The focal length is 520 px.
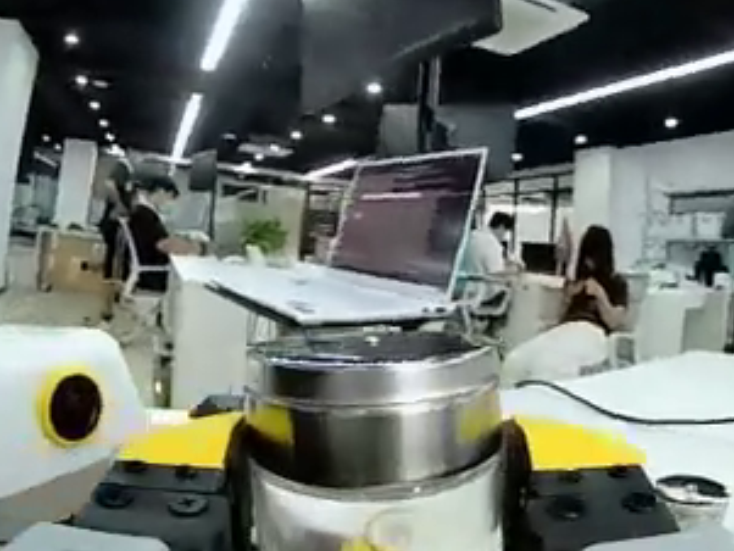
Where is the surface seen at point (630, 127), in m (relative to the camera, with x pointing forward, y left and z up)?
(5.070, -2.971, 1.568)

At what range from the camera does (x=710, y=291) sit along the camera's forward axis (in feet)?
11.10

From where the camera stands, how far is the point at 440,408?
8.7 centimetres

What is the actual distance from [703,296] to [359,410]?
13.352 ft

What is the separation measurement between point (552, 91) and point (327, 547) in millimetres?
5285

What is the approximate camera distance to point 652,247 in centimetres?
484.6

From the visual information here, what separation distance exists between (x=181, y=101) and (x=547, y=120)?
4288 mm

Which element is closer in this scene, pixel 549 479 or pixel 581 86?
pixel 549 479

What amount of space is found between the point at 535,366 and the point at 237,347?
133.7 cm

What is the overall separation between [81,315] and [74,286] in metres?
0.74

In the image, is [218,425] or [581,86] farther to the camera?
[581,86]

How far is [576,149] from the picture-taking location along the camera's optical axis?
554.8 cm

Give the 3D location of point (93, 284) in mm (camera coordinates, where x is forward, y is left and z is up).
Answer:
(4421, 2586, -165)

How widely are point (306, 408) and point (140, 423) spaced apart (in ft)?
0.37

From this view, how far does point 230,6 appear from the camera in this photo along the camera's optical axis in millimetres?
3152

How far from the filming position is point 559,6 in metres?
2.67

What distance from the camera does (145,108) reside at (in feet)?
18.67

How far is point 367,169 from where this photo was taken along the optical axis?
0.99 metres

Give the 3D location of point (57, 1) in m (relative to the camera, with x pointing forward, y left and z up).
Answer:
(3.404, 2.743, 2.248)

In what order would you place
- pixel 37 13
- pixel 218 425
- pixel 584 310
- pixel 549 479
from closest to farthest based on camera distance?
pixel 549 479
pixel 218 425
pixel 584 310
pixel 37 13

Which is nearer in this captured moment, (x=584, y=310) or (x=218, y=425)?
(x=218, y=425)

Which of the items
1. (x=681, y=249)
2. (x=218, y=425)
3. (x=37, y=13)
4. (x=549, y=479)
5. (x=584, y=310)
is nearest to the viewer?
(x=549, y=479)

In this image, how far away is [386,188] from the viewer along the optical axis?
0.92 metres
